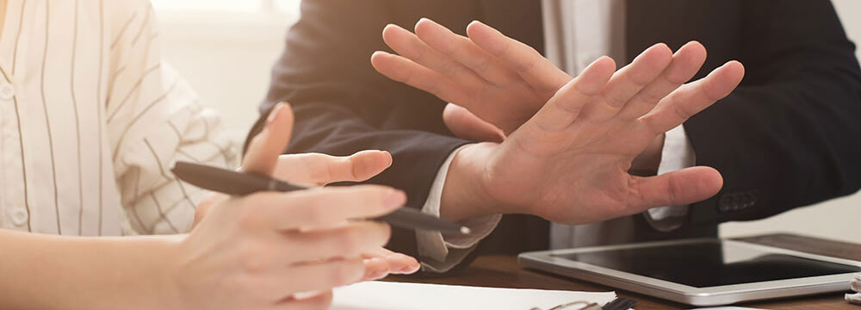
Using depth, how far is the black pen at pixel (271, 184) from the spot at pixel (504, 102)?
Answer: 9.9 inches
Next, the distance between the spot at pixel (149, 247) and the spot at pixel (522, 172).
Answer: 10.3 inches
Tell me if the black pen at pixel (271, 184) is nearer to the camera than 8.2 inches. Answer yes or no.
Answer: no
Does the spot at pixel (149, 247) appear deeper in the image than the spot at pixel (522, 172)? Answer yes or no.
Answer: no
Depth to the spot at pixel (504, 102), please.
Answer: 27.8 inches
